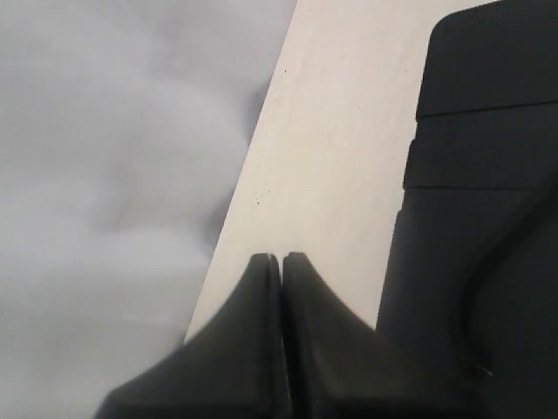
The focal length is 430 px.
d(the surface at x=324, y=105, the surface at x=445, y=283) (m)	0.222
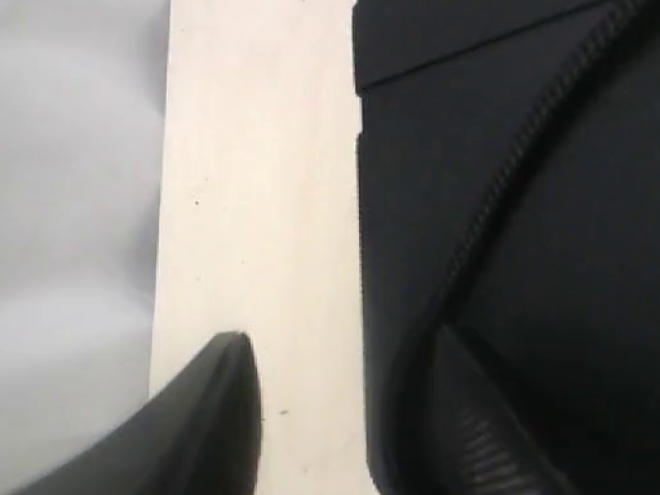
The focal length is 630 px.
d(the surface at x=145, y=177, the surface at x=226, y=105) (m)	0.086
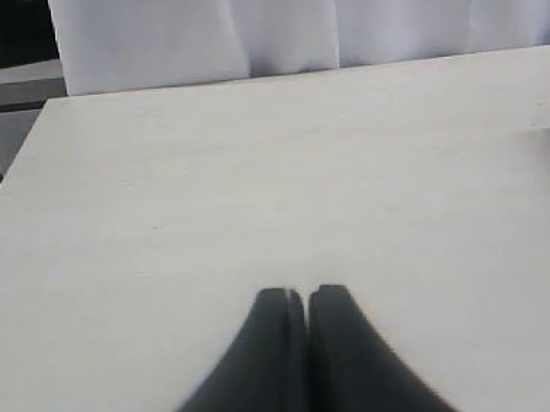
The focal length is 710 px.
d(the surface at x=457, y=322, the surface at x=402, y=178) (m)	0.148
